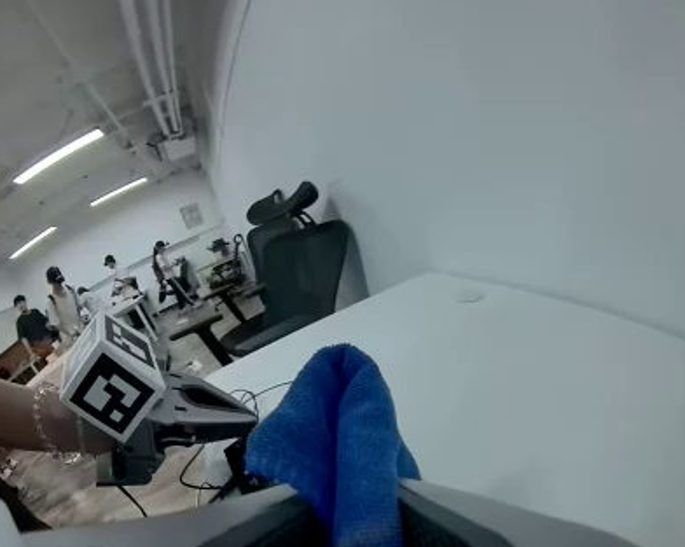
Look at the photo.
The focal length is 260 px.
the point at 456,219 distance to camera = 57.4 centimeters
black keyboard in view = false
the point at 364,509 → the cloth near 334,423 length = 3.5 centimeters
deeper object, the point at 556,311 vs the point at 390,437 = the point at 556,311
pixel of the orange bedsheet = not in the image
